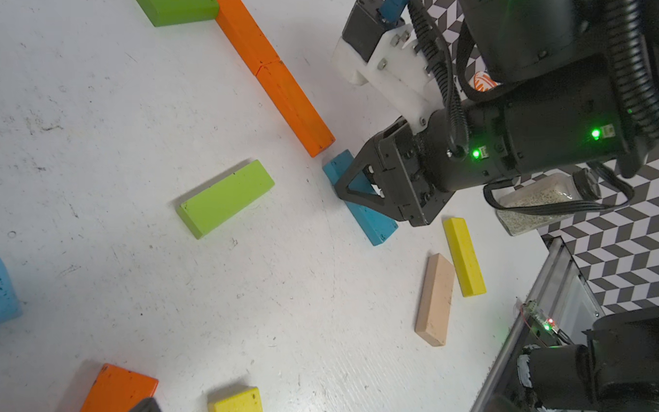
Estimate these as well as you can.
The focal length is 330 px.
<question>Of the point at (570, 384) and the point at (417, 118), which sits deeper in the scene?</question>
<answer>Of the point at (570, 384) and the point at (417, 118), the camera is farther from the point at (570, 384).</answer>
<question>depth of the point at (453, 264)
[centimetres]</question>
<answer>The point at (453, 264) is at a depth of 39.9cm.</answer>
<question>For this photo, is the point at (454, 229) or the point at (330, 386) closer to the camera?</question>
<answer>Comparing the point at (454, 229) and the point at (330, 386), the smaller distance from the camera belongs to the point at (330, 386).</answer>
<question>I'd like to know the distance between the point at (453, 264) and the point at (193, 55). [centimetres]</question>
<answer>Taking depth into account, the point at (453, 264) and the point at (193, 55) are 34.4cm apart.</answer>
<question>What depth would a depth sensor at the camera report for the point at (80, 346) (centimetres)?</question>
<answer>The point at (80, 346) lies at roughly 16.3cm from the camera.</answer>
<question>If I drew a straight line from the point at (80, 346) to the point at (417, 118), how long would it be (centimetres)?</question>
<answer>distance from the point at (80, 346) to the point at (417, 118) is roughly 24.8cm</answer>
<question>what depth is the point at (193, 55) at
[centimetres]</question>
<answer>The range from the camera to the point at (193, 55) is 27.8cm.</answer>
